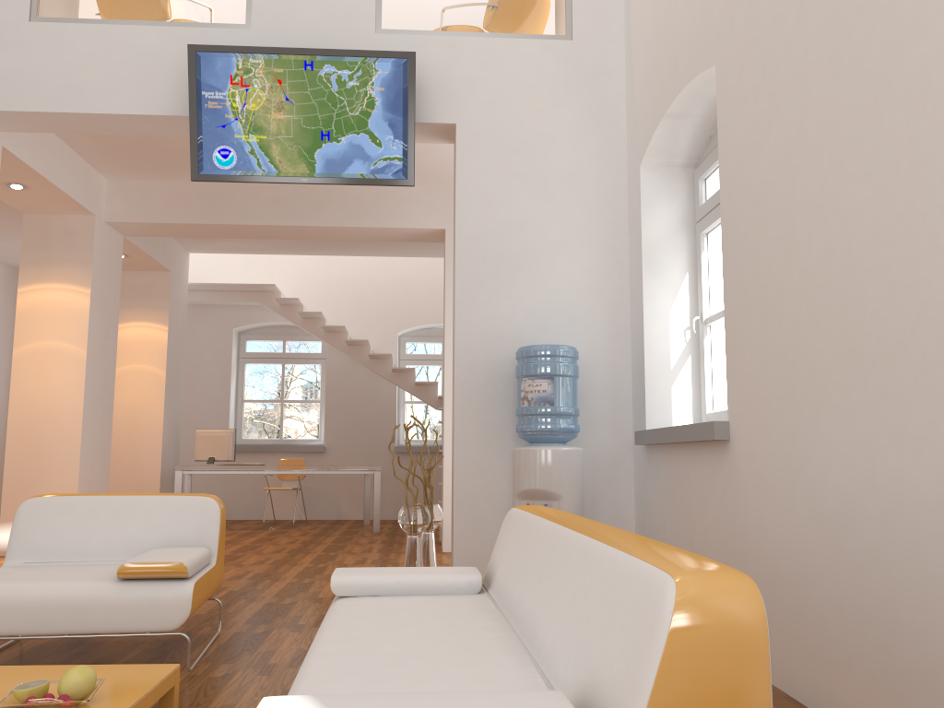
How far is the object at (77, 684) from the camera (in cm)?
228.5
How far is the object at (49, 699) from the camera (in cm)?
219.0
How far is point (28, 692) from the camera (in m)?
2.210
